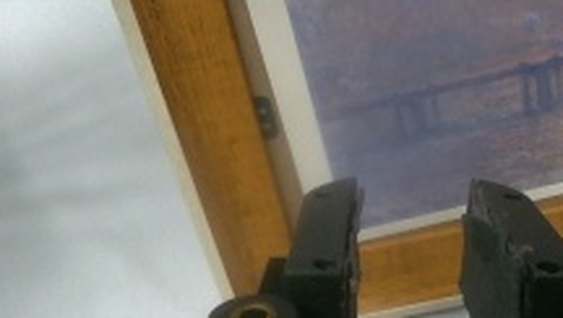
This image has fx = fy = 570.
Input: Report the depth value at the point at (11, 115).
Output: Maybe 0.34m.
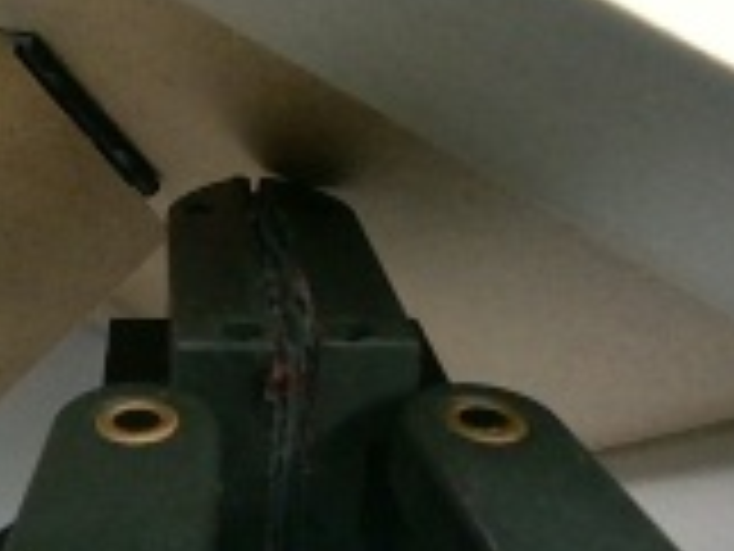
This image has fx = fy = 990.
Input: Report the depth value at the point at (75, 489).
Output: Maybe 0.06m.
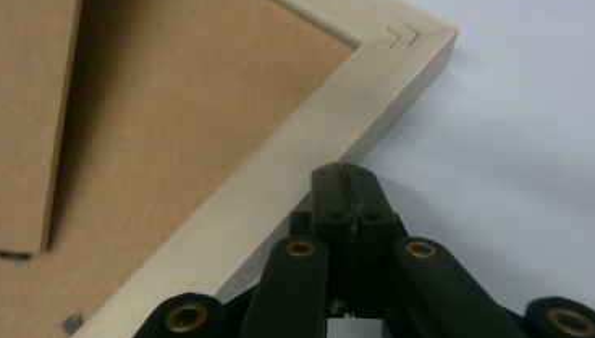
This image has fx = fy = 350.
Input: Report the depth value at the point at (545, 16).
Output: Maybe 0.17m.
